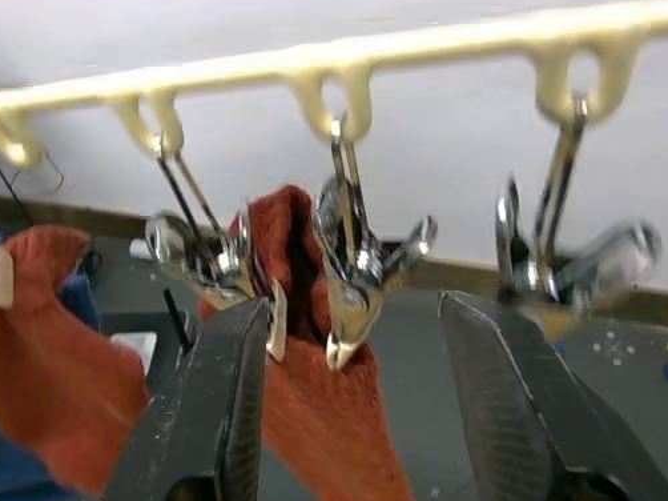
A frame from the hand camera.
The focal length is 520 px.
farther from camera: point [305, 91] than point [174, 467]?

yes

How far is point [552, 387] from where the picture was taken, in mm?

70 mm

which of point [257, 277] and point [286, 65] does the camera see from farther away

point [257, 277]

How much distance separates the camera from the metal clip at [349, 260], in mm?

125 mm

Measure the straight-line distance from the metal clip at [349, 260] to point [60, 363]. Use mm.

133 mm

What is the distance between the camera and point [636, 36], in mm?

104 mm

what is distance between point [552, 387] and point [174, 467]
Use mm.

49 mm

